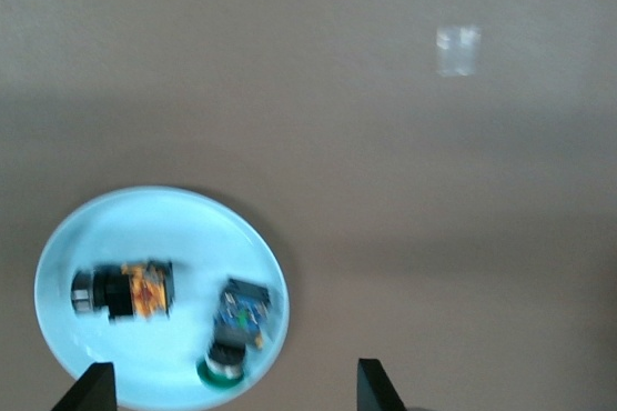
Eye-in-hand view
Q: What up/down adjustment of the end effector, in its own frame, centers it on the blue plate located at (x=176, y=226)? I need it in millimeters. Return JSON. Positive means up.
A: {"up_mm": 36}
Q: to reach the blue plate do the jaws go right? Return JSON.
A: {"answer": false}
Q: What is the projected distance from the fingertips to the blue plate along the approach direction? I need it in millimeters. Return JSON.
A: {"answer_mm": 155}
